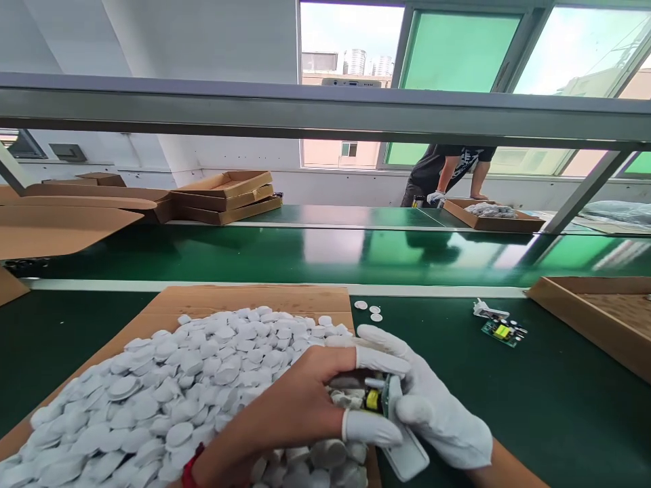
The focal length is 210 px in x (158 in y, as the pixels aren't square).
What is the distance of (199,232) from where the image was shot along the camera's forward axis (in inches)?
35.55

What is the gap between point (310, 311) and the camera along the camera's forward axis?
408 mm

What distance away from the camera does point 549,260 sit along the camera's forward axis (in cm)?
363.2

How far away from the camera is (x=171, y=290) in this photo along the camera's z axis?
454 mm

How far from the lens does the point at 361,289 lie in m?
0.463

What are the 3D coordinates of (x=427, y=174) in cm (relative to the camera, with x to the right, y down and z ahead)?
(79.4, -71.8, 161.6)

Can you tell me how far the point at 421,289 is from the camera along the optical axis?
1.533ft

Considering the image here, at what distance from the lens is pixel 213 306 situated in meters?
0.415

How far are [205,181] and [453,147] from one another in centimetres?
147.9

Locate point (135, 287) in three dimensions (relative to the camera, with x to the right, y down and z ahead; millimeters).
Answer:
(-398, 121, 454)

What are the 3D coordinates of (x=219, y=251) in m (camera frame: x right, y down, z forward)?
(-0.455, 0.043, 0.923)

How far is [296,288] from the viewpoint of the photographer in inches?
18.08

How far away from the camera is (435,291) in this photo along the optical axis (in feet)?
1.528
